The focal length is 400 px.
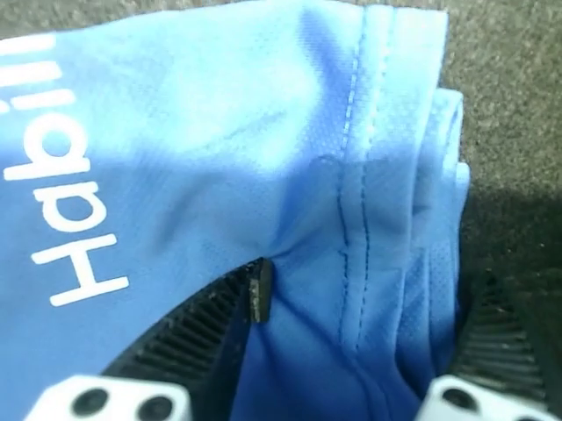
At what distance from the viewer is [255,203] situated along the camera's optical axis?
0.363 feet

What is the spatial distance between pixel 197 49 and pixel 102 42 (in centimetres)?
2.5

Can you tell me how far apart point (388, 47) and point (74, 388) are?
10.1 cm

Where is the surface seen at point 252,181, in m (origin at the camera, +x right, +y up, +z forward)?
(-0.007, 0.006, 0.110)

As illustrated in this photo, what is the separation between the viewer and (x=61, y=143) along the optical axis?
10.9 cm

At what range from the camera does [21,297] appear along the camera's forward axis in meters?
0.112

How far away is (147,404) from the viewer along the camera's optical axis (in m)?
0.072

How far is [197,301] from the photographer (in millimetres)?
104

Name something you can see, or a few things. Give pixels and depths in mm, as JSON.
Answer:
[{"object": "blue shirt", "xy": [176, 132], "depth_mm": 109}]

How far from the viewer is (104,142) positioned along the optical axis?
109 millimetres

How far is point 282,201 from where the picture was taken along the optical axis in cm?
11.0

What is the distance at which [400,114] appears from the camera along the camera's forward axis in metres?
0.099

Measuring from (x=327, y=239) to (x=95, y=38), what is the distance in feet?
0.271

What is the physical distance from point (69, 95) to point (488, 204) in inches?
4.59

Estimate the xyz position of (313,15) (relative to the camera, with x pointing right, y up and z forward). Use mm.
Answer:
(9, 48, 102)
